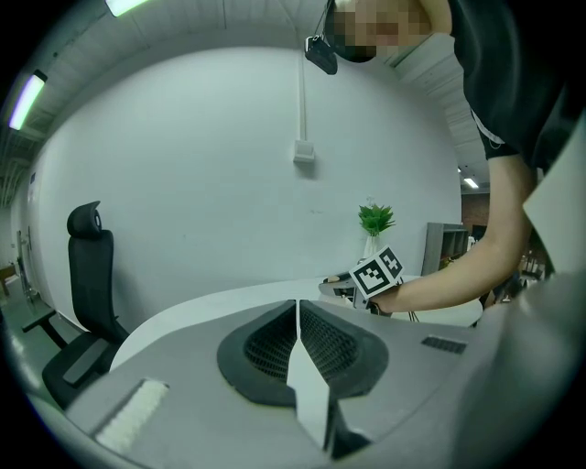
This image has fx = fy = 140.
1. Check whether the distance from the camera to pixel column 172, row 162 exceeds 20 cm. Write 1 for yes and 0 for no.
1
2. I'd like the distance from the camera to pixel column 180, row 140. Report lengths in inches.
Around 18.0 in.
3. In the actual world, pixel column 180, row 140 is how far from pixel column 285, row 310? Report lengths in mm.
roughly 798 mm
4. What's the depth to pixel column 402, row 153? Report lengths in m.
0.694 m or so.
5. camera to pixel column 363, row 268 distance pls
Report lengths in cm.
Roughly 24.3 cm from the viewpoint.
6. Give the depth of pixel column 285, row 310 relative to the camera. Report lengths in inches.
The camera is 3.5 in from pixel column 285, row 310.
